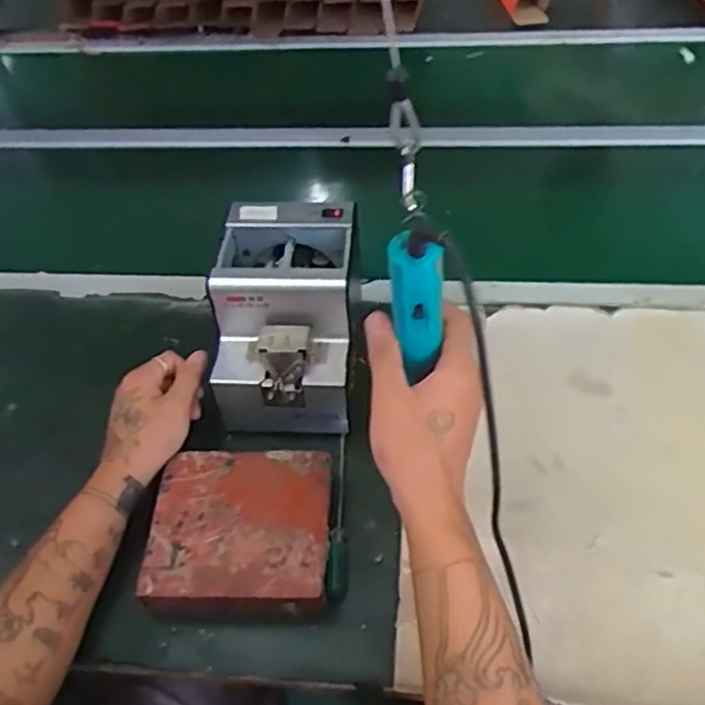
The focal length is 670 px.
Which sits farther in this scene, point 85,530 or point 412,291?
point 85,530

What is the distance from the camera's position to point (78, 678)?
723 millimetres

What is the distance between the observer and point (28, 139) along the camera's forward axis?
1.085 metres

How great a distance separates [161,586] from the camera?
0.516 m

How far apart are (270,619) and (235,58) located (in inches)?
40.55

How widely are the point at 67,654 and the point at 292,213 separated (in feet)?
1.343

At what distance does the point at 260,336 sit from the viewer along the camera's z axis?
1.961 feet

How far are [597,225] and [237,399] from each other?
1586 mm

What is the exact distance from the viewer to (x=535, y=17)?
1309mm

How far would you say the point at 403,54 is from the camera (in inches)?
47.05

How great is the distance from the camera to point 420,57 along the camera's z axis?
120.8 cm

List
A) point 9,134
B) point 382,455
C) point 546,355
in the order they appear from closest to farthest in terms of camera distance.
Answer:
point 382,455, point 546,355, point 9,134

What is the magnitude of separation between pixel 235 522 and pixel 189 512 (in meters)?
0.040

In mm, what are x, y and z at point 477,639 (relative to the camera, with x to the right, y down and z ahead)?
(74, 171, 399)

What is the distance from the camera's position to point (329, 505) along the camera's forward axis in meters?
0.565

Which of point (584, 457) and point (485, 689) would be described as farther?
point (584, 457)

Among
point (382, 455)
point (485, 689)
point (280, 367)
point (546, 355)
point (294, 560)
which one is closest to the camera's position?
point (485, 689)

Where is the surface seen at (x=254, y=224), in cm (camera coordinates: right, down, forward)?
(-9.4, -12.2, 64.2)

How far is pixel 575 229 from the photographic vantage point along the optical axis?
1.928 meters

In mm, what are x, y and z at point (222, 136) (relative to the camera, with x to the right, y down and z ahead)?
(-198, -329, 1022)

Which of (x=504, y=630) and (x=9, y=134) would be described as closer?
(x=504, y=630)

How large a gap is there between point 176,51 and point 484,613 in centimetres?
124.7

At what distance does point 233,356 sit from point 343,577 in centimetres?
21.5
